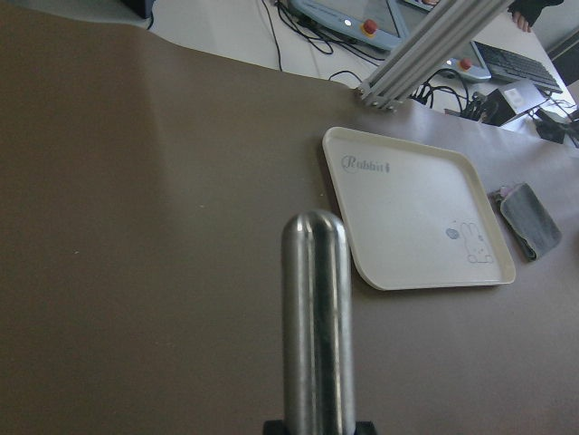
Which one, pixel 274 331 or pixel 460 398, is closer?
pixel 274 331

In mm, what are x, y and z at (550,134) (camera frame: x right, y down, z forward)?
(749, -245, 1206)

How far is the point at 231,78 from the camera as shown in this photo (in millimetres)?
503

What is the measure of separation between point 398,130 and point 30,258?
0.51 m

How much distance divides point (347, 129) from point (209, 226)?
0.836 feet

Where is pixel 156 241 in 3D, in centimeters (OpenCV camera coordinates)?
(-11.7, 1.9, 37.1)

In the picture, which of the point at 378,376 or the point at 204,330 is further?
the point at 378,376

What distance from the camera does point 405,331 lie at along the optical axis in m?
0.48

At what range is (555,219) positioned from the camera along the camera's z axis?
790 mm

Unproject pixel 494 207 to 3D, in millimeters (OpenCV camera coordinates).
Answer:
(336, -20, 691)

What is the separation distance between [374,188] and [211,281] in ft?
0.89

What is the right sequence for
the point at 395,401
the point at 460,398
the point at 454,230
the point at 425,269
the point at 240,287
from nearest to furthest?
the point at 240,287 < the point at 395,401 < the point at 460,398 < the point at 425,269 < the point at 454,230

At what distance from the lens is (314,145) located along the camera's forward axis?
0.53 meters

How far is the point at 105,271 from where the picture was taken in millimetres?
339

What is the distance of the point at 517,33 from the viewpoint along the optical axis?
1499 mm

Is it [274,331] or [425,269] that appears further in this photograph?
[425,269]

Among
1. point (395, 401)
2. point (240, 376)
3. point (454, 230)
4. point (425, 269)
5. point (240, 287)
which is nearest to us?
point (240, 376)

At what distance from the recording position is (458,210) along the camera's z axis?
24.88 inches

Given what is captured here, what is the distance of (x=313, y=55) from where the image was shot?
2.570 feet

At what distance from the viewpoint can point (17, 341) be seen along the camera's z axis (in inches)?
11.41

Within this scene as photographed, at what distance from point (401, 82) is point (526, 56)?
112.6cm

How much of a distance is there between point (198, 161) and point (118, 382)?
218mm

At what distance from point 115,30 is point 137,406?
36.9 centimetres
